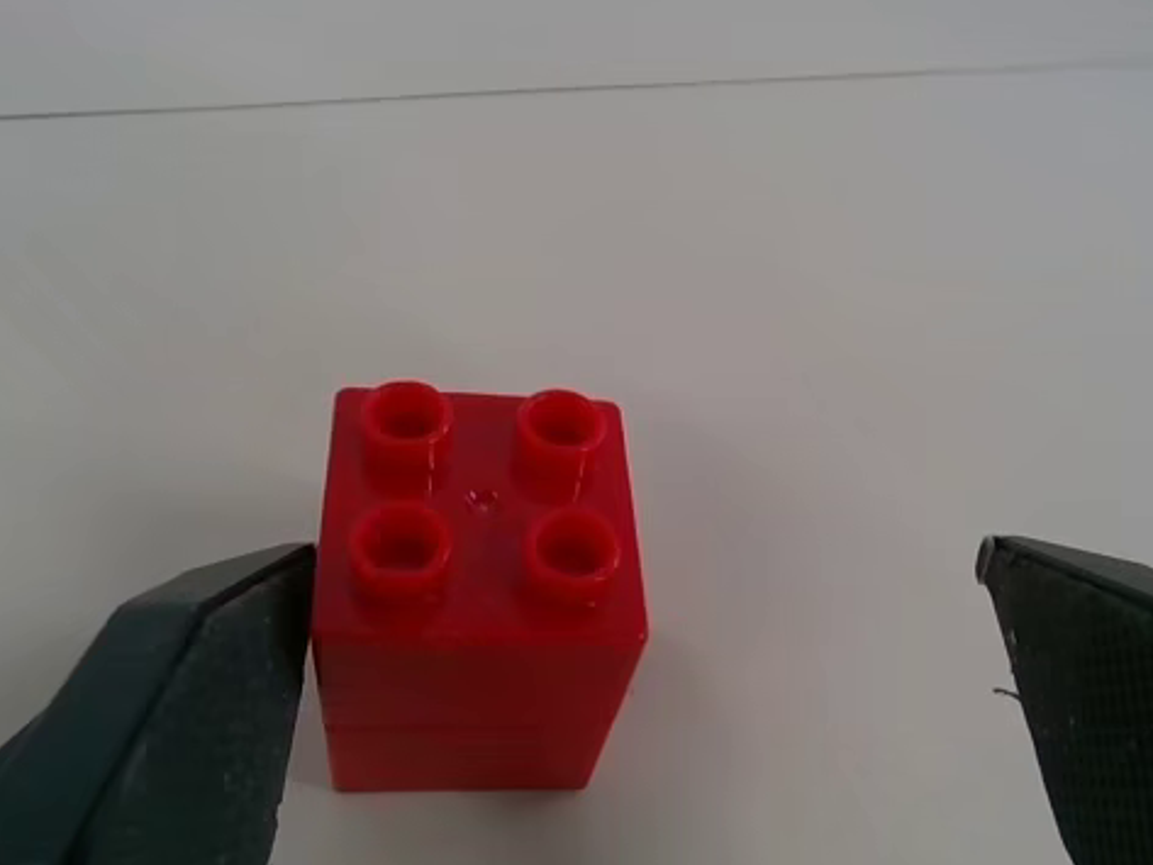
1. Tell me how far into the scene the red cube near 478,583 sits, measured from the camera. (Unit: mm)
Roughly 93 millimetres.
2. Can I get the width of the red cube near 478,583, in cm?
Something like 3.1 centimetres.
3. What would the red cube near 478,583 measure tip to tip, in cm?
Approximately 4.9 centimetres.
